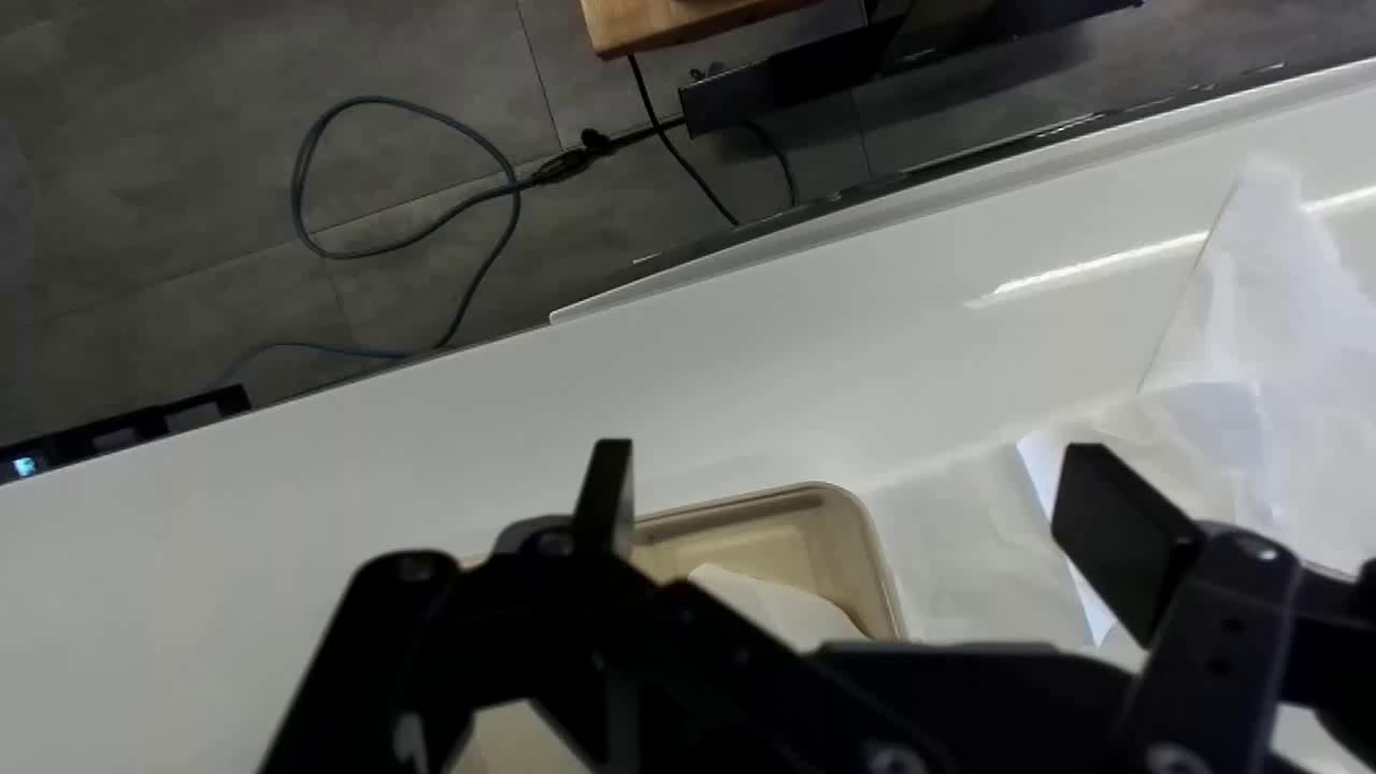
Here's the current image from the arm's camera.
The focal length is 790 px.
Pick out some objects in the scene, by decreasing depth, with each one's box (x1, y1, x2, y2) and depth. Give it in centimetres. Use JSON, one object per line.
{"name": "black metal bar", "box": [679, 0, 1141, 137], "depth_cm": 112.4}
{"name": "beige plastic tray", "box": [456, 483, 903, 774], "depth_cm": 43.7}
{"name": "white tissue paper", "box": [1017, 164, 1376, 573], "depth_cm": 40.4}

